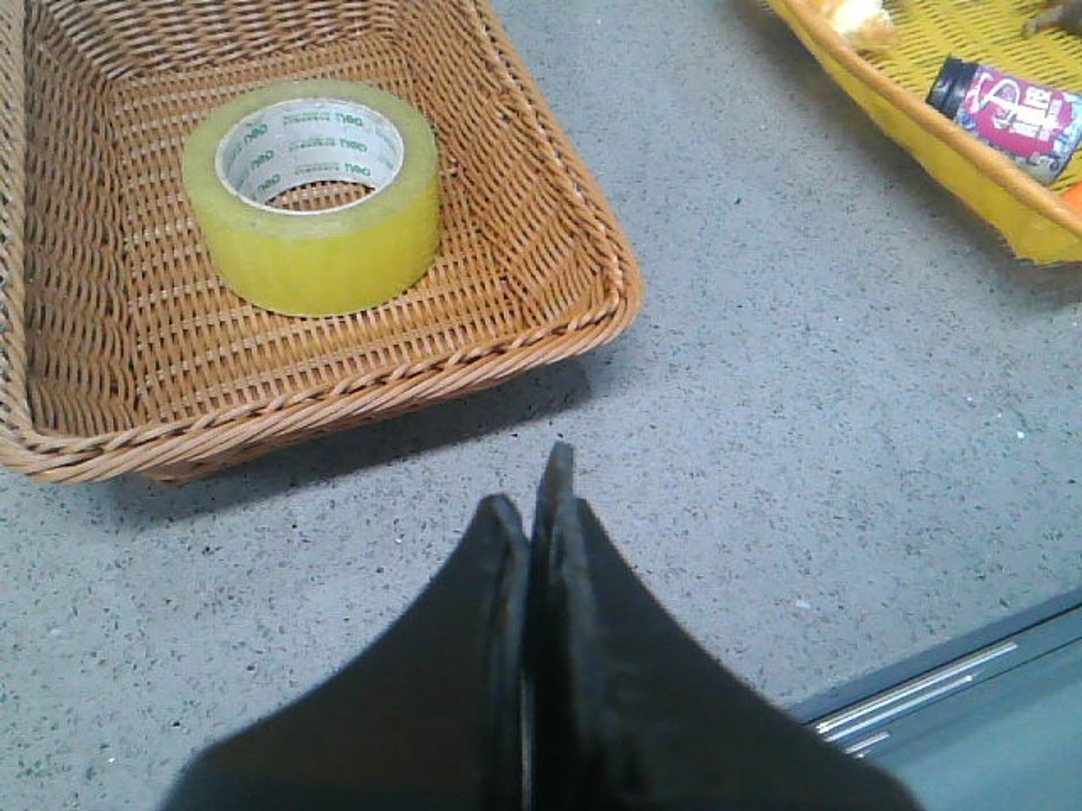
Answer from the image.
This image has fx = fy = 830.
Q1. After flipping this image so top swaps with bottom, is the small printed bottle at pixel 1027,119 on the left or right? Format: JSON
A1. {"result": "right"}

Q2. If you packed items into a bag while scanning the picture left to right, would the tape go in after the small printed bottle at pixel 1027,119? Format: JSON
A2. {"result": "no"}

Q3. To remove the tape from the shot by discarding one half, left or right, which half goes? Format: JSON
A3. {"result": "left"}

